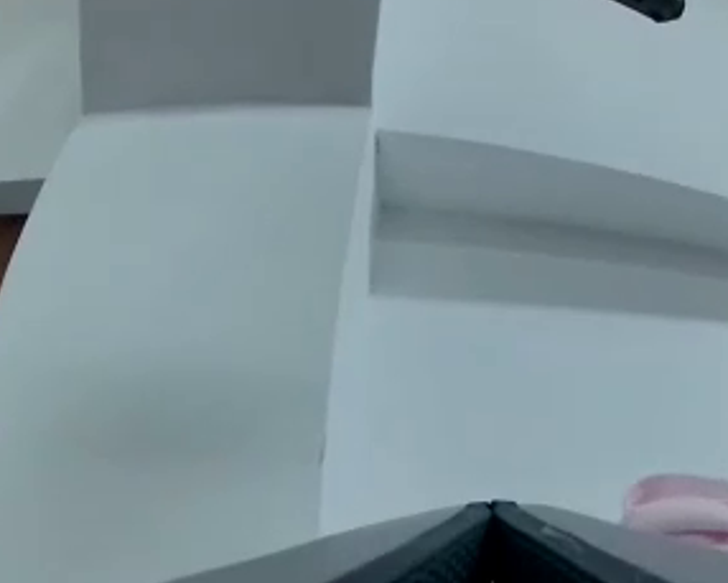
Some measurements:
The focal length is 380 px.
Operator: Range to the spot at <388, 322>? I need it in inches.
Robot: 20.5 in.
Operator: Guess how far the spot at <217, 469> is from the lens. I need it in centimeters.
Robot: 29.3 cm.
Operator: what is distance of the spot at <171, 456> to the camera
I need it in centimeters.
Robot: 30.0 cm.
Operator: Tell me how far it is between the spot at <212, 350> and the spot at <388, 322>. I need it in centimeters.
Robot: 24.9 cm.
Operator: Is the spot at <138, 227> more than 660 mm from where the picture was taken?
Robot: No.
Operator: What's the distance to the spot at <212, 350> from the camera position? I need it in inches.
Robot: 13.1 in.
